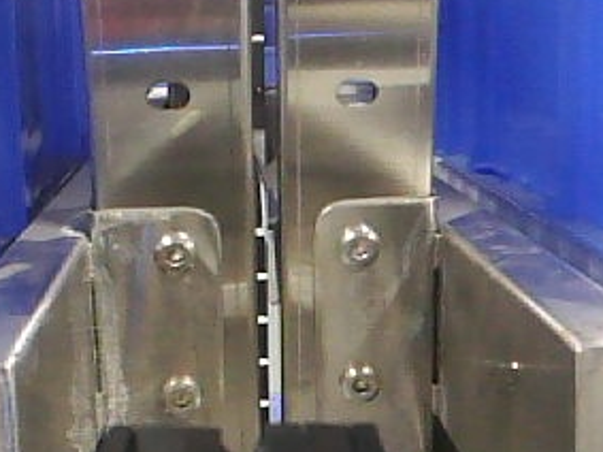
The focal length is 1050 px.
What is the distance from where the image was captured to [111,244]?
1.056 ft

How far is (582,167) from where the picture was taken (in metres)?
0.395

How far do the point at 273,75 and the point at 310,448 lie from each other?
0.752ft

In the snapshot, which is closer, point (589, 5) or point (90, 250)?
point (90, 250)

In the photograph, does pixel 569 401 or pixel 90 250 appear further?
pixel 90 250

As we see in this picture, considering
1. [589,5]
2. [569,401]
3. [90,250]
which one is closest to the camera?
[569,401]

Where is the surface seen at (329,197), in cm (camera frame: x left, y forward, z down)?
(-0.9, 33.0, -0.9)

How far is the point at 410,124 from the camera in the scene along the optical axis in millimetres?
328

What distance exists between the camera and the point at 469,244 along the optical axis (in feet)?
1.015

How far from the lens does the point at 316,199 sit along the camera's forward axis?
329 mm

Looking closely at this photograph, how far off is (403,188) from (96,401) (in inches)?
4.62

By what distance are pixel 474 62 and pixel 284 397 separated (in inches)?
10.63

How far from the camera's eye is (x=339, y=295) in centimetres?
33.6

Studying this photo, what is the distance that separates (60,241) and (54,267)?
3.3 centimetres

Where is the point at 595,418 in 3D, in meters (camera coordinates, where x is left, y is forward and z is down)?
(-0.061, 0.226, 0.040)

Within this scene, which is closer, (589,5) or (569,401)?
(569,401)

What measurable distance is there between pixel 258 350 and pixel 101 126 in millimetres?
90

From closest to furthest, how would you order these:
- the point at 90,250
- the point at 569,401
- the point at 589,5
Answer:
the point at 569,401, the point at 90,250, the point at 589,5

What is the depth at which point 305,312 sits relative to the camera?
1.104 ft

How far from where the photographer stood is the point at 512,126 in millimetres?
487

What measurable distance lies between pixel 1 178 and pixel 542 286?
167mm

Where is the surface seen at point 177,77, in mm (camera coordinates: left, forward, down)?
(37, 310, -44)

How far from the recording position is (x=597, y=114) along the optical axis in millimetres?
379
